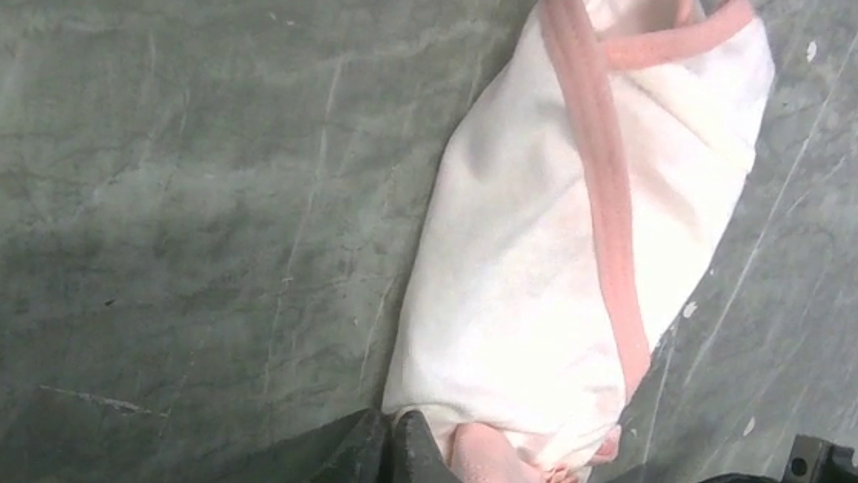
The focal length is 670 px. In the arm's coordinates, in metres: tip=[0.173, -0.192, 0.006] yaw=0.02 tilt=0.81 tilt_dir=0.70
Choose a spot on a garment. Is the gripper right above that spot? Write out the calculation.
Garment: at (598, 160)
Where the gripper would land: (380, 413)
Gap right in the picture ≈ 0.043 m
Gap up in the picture ≈ 0.055 m
Picture right, in the arm's axes = (cos(yaw), sin(yaw)) = (cos(0.02), sin(0.02)) = (1.000, 0.020)
Picture up, in the arm's axes = (-sin(yaw), cos(yaw)) = (-0.020, 1.000)
Move = gap right · picture right + gap up · picture up = 0.043 · (1.000, 0.020) + 0.055 · (-0.020, 1.000) = (0.042, 0.056) m
New position = tip + move = (0.173, -0.192) + (0.042, 0.056) = (0.215, -0.136) m
Length of the move = √(0.042² + 0.056²) = 0.070 m
Lined up (within 0.02 m)? 0.070 ≥ 0.02, so no
